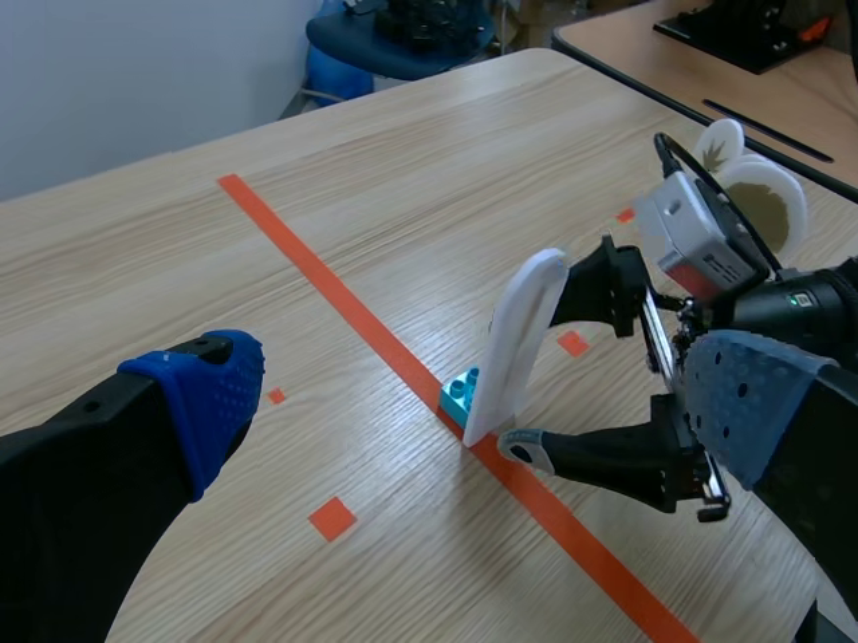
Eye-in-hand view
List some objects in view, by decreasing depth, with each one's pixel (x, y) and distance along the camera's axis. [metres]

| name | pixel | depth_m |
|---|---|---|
| blue chair | [350, 38] | 1.480 |
| teal toy block | [457, 394] | 0.331 |

